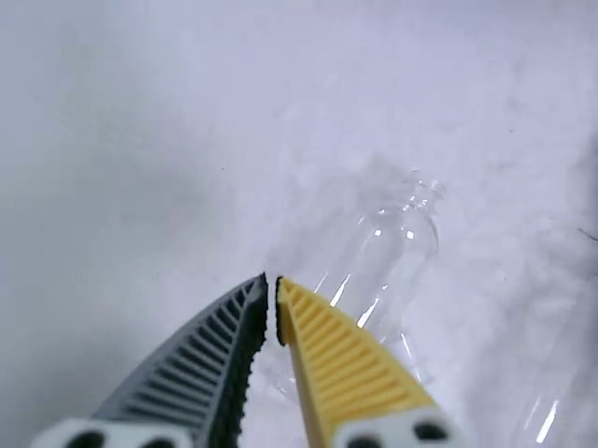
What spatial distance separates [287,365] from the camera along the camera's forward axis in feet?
0.69

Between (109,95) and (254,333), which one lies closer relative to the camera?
(254,333)

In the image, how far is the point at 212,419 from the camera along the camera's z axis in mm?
80

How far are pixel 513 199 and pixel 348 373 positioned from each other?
0.528 feet

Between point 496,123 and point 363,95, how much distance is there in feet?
0.23

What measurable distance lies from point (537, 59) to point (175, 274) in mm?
224

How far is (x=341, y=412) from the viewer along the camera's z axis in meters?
0.09

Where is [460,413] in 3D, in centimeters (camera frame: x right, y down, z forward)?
(7.5, 8.9, 19.9)

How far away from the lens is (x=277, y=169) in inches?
8.97

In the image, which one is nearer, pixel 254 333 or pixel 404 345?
pixel 254 333

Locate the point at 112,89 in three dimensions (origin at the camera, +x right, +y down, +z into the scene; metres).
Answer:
(-0.109, -0.079, 0.244)

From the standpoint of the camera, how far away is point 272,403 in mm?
207

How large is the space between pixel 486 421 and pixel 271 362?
4.13 inches

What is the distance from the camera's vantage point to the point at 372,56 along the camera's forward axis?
23.4 cm

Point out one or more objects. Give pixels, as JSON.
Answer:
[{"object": "clear bottle", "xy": [383, 257]}]

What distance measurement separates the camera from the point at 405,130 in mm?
225

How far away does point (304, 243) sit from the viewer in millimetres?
219
